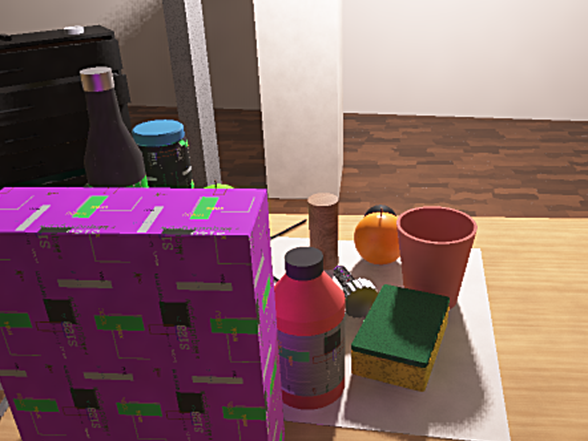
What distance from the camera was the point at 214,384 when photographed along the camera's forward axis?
0.362 m

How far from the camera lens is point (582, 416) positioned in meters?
0.460

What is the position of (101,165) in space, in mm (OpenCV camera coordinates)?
(-196, -56, 605)

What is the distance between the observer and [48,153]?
2338 millimetres

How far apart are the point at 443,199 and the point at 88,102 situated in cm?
190.5

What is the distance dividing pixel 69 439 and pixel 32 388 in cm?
4.7

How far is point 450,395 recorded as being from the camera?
1.600ft

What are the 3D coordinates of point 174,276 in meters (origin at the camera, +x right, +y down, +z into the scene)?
(-0.066, 0.031, 0.327)

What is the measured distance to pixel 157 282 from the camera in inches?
12.99

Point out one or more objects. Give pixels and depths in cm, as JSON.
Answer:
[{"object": "box", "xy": [132, 335], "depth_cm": 35.0}, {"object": "bolt", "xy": [355, 292], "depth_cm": 57.2}, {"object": "bottle", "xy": [310, 331], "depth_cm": 44.5}, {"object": "sponge", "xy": [401, 338], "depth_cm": 50.6}]

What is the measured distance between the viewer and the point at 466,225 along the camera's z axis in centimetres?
58.6

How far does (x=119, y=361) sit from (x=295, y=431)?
170 millimetres

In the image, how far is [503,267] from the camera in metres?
0.658

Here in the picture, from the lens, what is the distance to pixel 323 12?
203.2 cm
